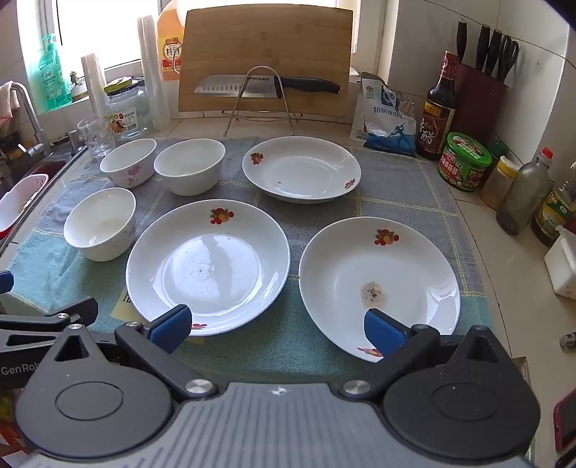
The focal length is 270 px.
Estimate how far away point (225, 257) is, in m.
0.30
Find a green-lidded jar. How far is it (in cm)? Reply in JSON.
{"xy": [464, 161], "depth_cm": 38.3}
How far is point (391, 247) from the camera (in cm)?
30.9
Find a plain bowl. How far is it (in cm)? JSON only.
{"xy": [100, 225], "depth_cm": 32.3}
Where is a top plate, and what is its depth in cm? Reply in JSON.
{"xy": [297, 169], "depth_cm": 42.4}
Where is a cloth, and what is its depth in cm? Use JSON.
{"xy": [283, 346], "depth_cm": 24.1}
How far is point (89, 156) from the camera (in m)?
0.51
